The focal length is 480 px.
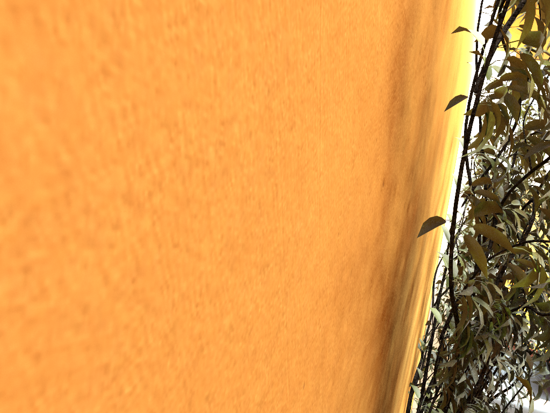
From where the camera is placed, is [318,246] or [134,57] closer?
[134,57]

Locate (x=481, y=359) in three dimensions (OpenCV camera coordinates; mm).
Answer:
(502, 371, 1157)

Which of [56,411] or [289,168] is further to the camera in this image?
[289,168]

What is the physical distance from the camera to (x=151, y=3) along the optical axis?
0.19 meters

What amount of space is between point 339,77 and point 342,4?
63 mm

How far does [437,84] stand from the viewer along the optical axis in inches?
50.3

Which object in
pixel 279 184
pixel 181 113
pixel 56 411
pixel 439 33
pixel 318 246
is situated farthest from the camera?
pixel 439 33

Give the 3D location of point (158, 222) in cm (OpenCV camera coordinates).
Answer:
(-5, 1, 22)

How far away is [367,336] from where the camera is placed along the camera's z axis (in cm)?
87

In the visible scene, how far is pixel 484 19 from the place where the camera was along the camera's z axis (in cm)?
663

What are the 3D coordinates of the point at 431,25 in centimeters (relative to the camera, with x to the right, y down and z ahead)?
(32, -37, 97)

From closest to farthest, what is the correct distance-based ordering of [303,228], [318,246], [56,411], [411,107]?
[56,411]
[303,228]
[318,246]
[411,107]

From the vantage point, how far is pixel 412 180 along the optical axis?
112 cm

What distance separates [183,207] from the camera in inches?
9.4

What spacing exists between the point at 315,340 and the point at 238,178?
11.6 inches

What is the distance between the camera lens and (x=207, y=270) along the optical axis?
0.27 metres

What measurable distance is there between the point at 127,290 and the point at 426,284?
230 centimetres

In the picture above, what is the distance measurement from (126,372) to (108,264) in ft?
0.19

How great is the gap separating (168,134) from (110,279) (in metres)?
0.07

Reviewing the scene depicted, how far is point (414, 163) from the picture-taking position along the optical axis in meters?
1.09

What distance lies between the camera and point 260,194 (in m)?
0.32

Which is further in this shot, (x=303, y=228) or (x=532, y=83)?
(x=532, y=83)

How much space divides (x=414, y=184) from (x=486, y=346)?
1.33 ft
